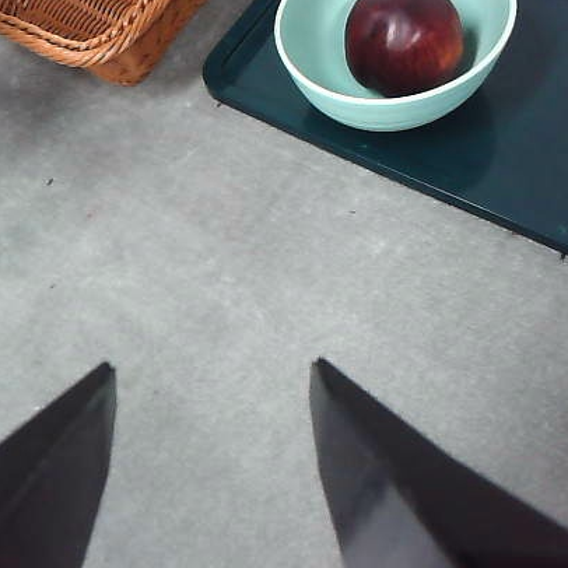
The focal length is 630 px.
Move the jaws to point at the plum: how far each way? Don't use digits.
four inches to the right; two inches up

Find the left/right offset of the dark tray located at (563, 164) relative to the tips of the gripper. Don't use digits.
seven inches to the right

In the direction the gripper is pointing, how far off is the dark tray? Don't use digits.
eight inches

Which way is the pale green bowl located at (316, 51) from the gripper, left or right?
right

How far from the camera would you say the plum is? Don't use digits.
thirteen inches

